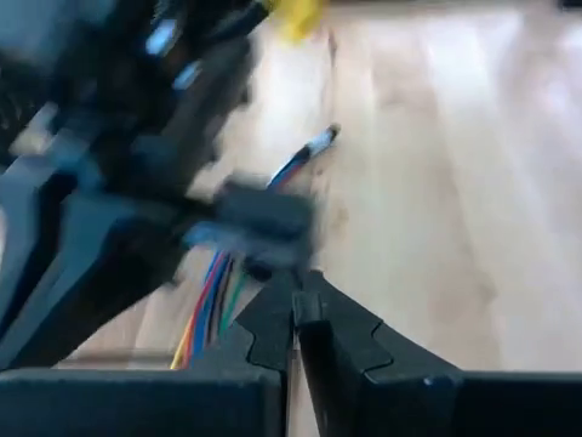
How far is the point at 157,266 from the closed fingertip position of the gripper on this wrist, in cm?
6.9

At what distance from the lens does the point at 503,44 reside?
35.3 cm

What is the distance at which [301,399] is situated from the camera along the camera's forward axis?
180 millimetres

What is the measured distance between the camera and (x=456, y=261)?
0.221 metres

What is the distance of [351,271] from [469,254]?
66 mm

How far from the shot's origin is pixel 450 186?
0.838 feet

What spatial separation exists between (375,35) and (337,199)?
20.8cm

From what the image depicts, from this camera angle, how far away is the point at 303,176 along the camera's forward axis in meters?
0.268

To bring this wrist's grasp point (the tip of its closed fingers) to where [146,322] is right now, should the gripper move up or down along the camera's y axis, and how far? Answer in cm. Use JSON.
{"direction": "down", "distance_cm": 3.6}

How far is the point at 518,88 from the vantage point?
0.313 meters

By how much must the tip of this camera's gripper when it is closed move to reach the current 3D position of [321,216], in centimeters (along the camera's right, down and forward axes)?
(1.9, -2.1, 13.6)

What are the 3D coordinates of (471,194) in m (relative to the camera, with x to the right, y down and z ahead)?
(0.109, -0.014, 0.250)

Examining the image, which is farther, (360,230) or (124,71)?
(360,230)

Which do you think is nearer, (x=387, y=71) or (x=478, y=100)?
(x=478, y=100)

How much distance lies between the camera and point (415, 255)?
22.5 centimetres

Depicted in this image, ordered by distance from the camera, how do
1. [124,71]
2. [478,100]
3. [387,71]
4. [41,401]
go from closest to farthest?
1. [41,401]
2. [124,71]
3. [478,100]
4. [387,71]

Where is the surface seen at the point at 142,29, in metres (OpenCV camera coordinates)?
(-0.047, -0.059, 0.119)

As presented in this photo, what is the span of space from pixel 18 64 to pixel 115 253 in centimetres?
6.7

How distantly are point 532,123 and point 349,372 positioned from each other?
288 mm

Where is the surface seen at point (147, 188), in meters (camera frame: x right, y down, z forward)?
(-0.056, -0.012, 0.149)

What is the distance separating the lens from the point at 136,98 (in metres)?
0.135

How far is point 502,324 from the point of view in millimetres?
198

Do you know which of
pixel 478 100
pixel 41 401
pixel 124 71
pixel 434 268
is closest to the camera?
pixel 41 401

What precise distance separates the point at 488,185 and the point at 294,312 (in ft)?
0.702

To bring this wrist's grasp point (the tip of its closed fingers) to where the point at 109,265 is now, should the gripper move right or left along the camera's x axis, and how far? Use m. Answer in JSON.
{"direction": "left", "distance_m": 0.066}

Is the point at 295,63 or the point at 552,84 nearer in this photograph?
the point at 552,84

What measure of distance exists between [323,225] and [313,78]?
159mm
